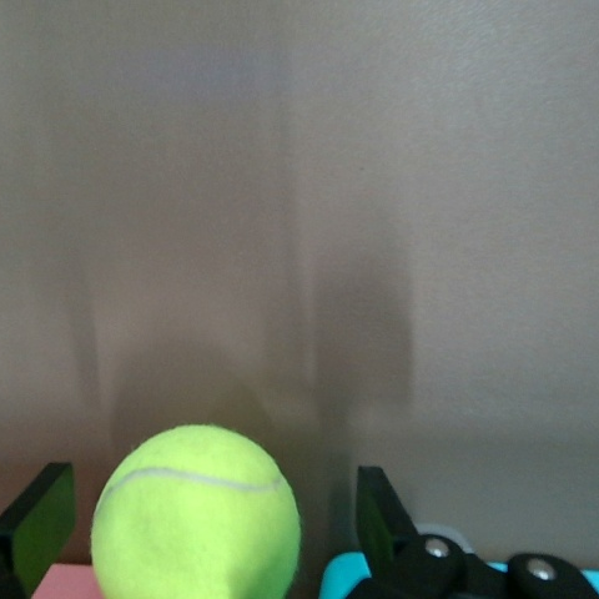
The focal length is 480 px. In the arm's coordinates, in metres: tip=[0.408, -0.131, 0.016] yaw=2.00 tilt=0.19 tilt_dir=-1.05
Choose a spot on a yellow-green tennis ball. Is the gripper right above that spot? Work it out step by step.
Yellow-green tennis ball: at (196, 521)
Spot straight below the gripper: (219, 477)
Offset right in the image ≈ 0.002 m
Offset up in the image ≈ 0.005 m (as if seen from straight overhead; perspective puts the point's pixel below the landing spot)
Image right, in the arm's axes = (cos(yaw), sin(yaw)) = (cos(2.00), sin(2.00)) = (-0.416, 0.909)
Image up, in the arm's axes = (-sin(yaw), cos(yaw)) = (-0.909, -0.416)
Move = offset right · image right + offset up · image up = 0.002 · (-0.416, 0.909) + 0.005 · (-0.909, -0.416) = (-0.005, 0.000) m
New position = tip + move = (0.408, -0.131) + (-0.005, 0.000) = (0.403, -0.131) m
Distance to move = √((-0.005)² + 0.000²) = 0.005 m
Lined up (within 0.02 m)? 0.005 < 0.02, so yes
